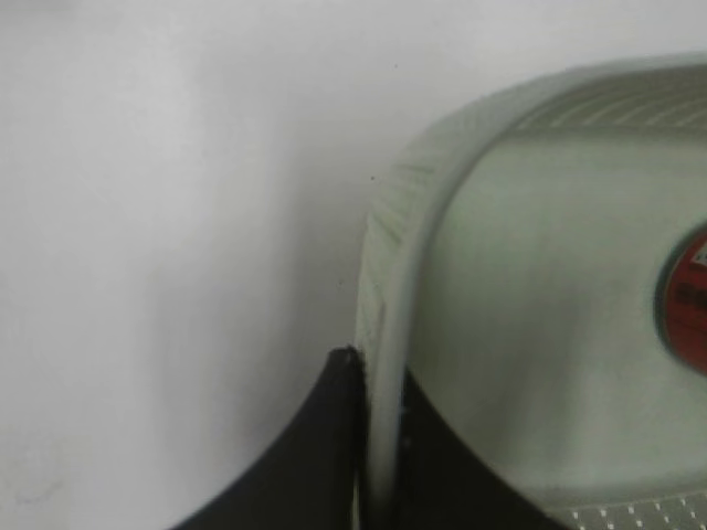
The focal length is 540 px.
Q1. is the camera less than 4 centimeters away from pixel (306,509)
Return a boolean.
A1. False

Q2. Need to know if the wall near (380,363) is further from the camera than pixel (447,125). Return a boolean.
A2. False

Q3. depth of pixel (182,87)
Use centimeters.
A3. Approximately 17.0 centimeters

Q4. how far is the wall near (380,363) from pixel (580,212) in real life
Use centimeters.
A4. Approximately 10.3 centimeters

